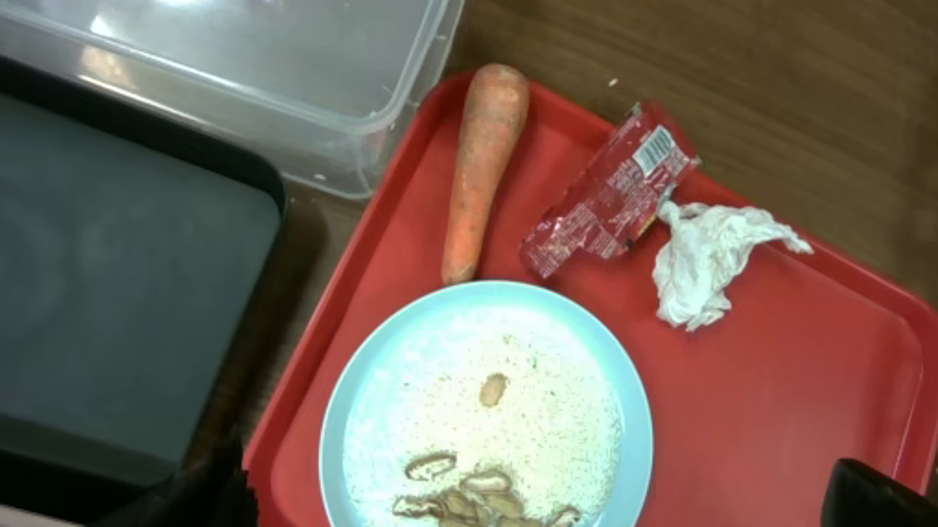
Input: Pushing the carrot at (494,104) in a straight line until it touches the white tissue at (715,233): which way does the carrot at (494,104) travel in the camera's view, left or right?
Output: right
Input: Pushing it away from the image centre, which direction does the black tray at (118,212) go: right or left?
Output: left
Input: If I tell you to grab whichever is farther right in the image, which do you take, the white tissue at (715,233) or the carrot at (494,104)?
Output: the white tissue
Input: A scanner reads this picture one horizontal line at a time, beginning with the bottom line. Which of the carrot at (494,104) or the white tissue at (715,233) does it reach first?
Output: the white tissue
